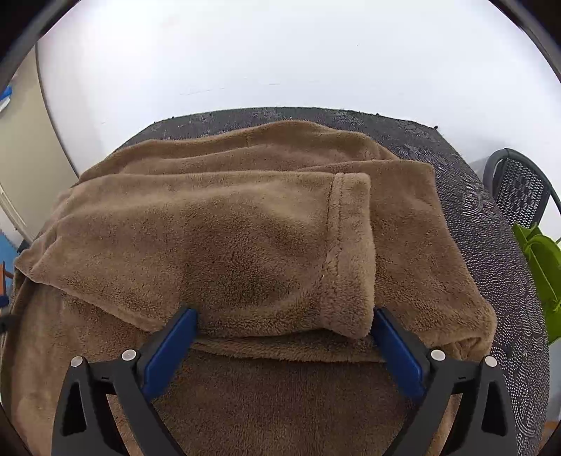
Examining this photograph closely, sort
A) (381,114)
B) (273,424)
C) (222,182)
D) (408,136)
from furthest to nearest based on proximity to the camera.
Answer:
(381,114) → (408,136) → (222,182) → (273,424)

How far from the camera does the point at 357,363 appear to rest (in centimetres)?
9.5

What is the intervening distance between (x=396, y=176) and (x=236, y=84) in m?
0.456

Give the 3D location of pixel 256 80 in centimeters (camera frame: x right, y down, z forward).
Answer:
(-6.3, -38.4, 39.0)

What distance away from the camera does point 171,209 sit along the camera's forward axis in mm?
132

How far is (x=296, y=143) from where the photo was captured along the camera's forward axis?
225 millimetres

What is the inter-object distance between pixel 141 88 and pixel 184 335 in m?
0.697

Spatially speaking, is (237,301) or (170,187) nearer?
(237,301)

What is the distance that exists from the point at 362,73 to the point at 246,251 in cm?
47.2

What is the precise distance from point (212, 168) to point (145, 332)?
174mm

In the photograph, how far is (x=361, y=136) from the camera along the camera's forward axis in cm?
21.0

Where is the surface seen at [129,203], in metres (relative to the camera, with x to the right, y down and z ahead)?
(-0.134, -0.037, 0.149)

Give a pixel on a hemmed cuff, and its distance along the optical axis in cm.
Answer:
(347, 245), 10.7 cm

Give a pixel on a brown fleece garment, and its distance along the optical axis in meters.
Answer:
(245,228), 0.123 meters

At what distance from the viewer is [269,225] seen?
0.122m

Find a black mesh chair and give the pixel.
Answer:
(519,189)

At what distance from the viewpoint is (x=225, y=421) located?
0.250 ft

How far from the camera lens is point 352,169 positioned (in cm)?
17.2

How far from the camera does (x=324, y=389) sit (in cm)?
8.8

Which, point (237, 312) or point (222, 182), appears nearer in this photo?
point (237, 312)
